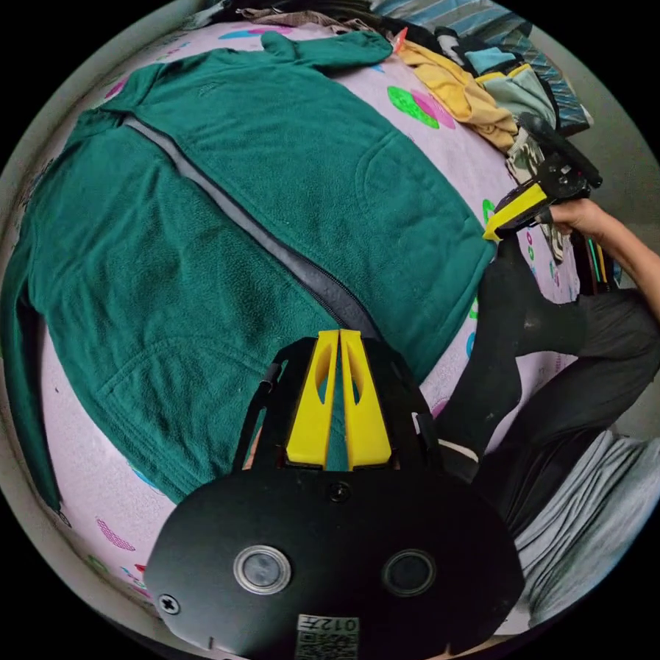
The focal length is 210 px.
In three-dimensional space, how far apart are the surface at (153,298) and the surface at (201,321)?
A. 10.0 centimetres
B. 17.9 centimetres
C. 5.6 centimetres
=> C
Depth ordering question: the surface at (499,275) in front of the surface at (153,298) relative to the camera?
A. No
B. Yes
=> A
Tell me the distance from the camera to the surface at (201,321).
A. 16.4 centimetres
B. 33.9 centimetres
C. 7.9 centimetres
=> A
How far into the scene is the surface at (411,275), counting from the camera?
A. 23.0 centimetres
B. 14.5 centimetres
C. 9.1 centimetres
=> A
